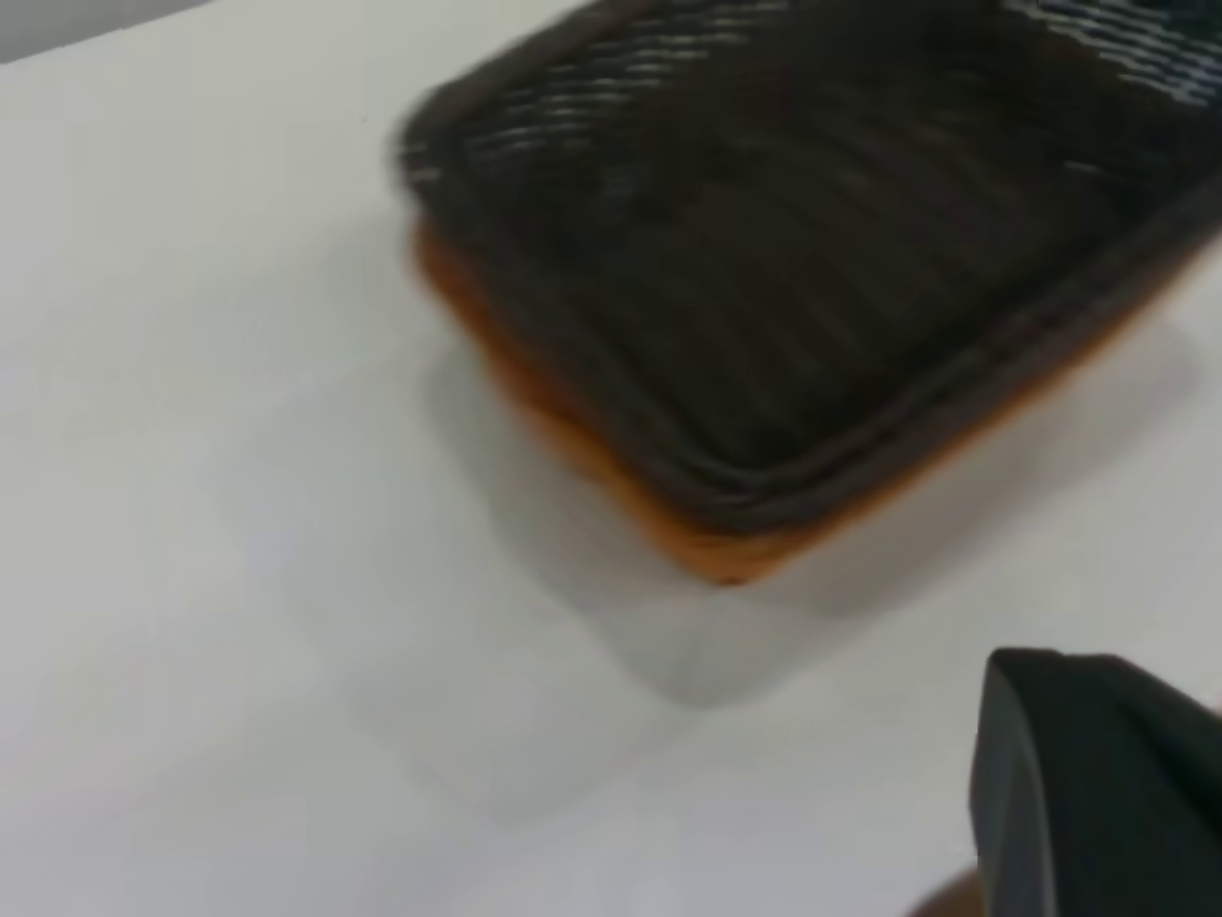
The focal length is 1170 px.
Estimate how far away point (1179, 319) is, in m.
0.54
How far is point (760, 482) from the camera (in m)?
0.34
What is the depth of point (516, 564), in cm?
46.0
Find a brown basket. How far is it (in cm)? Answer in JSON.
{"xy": [573, 430], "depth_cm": 36.5}
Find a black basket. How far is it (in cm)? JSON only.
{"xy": [823, 230], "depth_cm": 48.1}
